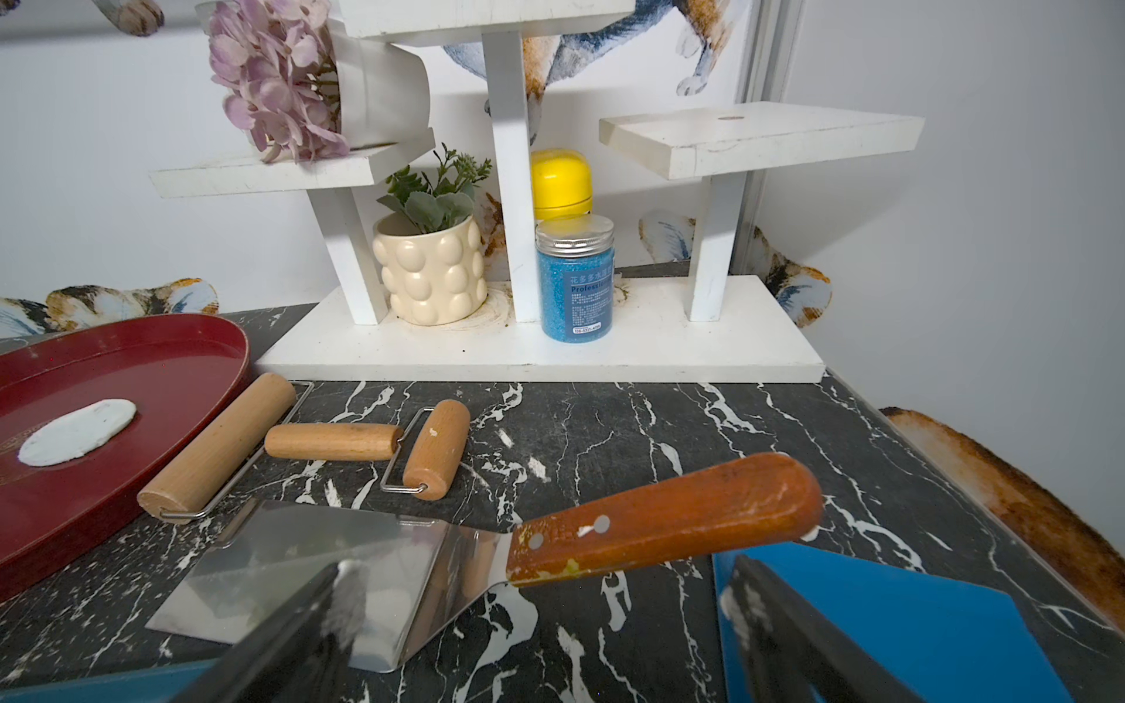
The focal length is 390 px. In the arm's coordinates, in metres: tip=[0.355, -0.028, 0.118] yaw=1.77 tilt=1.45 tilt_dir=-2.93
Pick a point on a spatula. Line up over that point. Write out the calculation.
Spatula: pixel (664, 519)
Spot straight below the gripper: below the image
Gap right in the image ≈ 0.038 m
Gap up in the image ≈ 0.031 m
Image right, in the arm's axes = (cos(yaw), sin(yaw)) = (cos(1.77), sin(1.77)) = (-0.198, 0.980)
Image up, in the arm's axes = (-sin(yaw), cos(yaw)) = (-0.980, -0.198)
Move = gap right · image right + gap up · image up = 0.038 · (-0.198, 0.980) + 0.031 · (-0.980, -0.198) = (-0.038, 0.031) m
Goal = tip + move = (0.355, -0.028) + (-0.038, 0.031) = (0.317, 0.003) m
Distance to move = √((-0.038)² + 0.031²) = 0.049 m
Lined up to begin with (within 0.02 m)? 0.049 ≥ 0.02, so no
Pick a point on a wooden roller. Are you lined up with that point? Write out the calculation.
Wooden roller: pixel (331, 442)
Spot straight below the gripper: below the image
Gap right in the image ≈ -0.145 m
Gap up in the image ≈ 0.132 m
Image right, in the arm's axes = (cos(yaw), sin(yaw)) = (cos(1.77), sin(1.77)) = (-0.198, 0.980)
Image up, in the arm's axes = (-sin(yaw), cos(yaw)) = (-0.980, -0.198)
Move = gap right · image right + gap up · image up = -0.145 · (-0.198, 0.980) + 0.132 · (-0.980, -0.198) = (-0.101, -0.168) m
Goal = tip + move = (0.355, -0.028) + (-0.101, -0.168) = (0.254, -0.196) m
Distance to move = √((-0.101)² + (-0.168)²) = 0.196 m
Lined up (within 0.02 m)? 0.196 ≥ 0.02, so no
